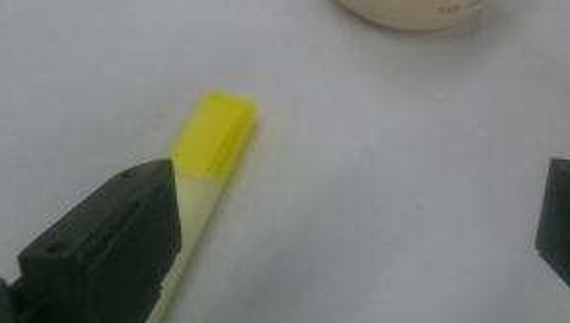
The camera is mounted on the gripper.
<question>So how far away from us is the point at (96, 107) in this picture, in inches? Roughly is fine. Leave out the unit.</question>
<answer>7</answer>
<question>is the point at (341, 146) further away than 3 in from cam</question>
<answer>yes</answer>
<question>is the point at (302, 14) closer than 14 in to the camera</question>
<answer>yes</answer>
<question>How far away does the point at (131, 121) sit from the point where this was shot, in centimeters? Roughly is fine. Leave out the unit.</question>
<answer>19</answer>
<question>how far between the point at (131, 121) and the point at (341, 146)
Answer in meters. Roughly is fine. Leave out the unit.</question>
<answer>0.09</answer>
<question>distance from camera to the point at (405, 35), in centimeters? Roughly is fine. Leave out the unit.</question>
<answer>22</answer>
